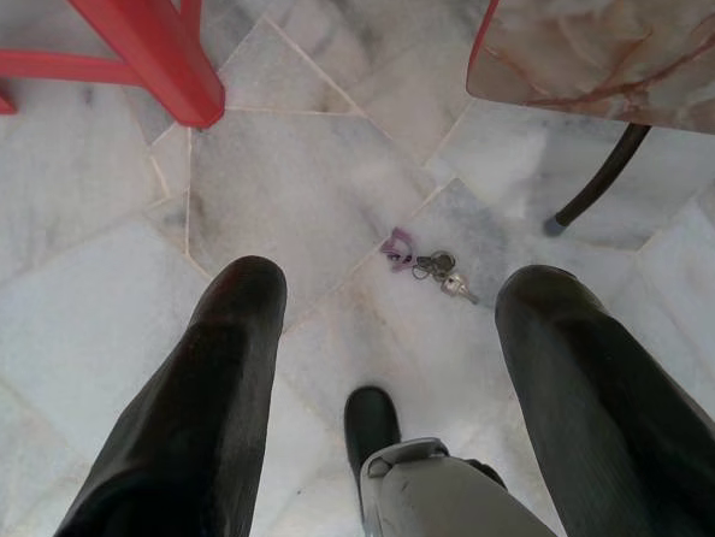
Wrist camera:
Tell me the distance from the viewpoint to the purple tag at pixel (399, 243).
A. 122.6 centimetres
B. 67.5 centimetres
C. 37.2 centimetres
D. 20.5 centimetres
B
The spot at (383, 54) — depth?
A. 313.0 centimetres
B. 659.4 centimetres
C. 70.5 centimetres
D. 148.6 centimetres
C
Camera distance of the spot at (347, 114)?
A. 21.8 centimetres
B. 38.9 centimetres
C. 69.5 centimetres
D. 12.2 centimetres
C
Estimate depth: the spot at (498, 195).
A. 68.4 centimetres
B. 145.8 centimetres
A
Which is farther from the spot the photo was taken from, the spot at (68, 346) or the spot at (708, 34)?
A. the spot at (708, 34)
B. the spot at (68, 346)
B
How far off is the spot at (384, 384) from whoever took this picture?
A. 205.7 centimetres
B. 116.2 centimetres
C. 65.7 centimetres
D. 364.2 centimetres
C
Give me the range from the camera to the spot at (455, 255).
A. 67.5 centimetres
B. 97.1 centimetres
C. 46.9 centimetres
A
